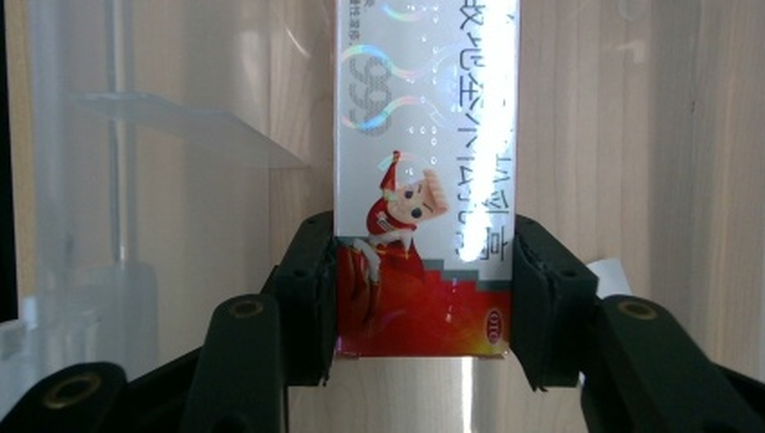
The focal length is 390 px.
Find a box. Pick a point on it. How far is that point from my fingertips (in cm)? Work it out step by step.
Where the fingertips would meet: pixel (412, 246), depth ≈ 11.2 cm
Box: pixel (426, 56), depth ≈ 8.7 cm
Forward = object depth - fingertip depth = 8.7 - 11.2 = -2.5 cm
Right of the fingertips ≈ 0.1 cm
Down from the fingertips ≈ -4.4 cm
Distance = √(forward² + right² + down²) = √((-2.5)² + 0.1² + (-4.4)²) = 5.1 cm
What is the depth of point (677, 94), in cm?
15.8
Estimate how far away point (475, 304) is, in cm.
9.0
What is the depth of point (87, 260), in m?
0.158
